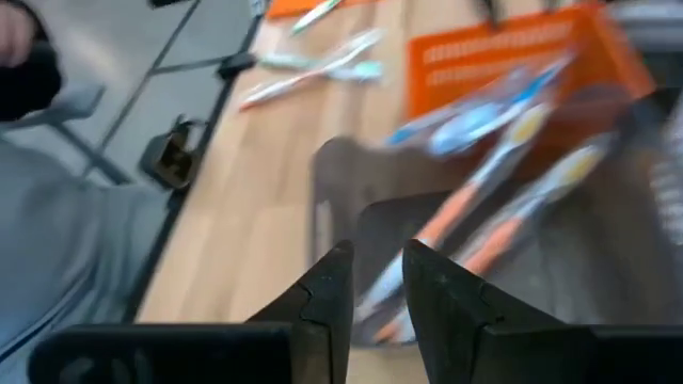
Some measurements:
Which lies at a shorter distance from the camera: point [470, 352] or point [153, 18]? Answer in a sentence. Point [470, 352] is in front.
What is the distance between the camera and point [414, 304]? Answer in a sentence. The camera is 9.2 centimetres from point [414, 304].
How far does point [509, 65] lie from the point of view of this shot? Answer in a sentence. Point [509, 65] sits about 31.4 centimetres away.
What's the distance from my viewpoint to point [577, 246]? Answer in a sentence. The depth is 23.3 centimetres.
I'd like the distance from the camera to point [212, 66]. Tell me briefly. 206.4 centimetres from the camera.
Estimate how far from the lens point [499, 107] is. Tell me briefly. Looks like 22.7 centimetres.
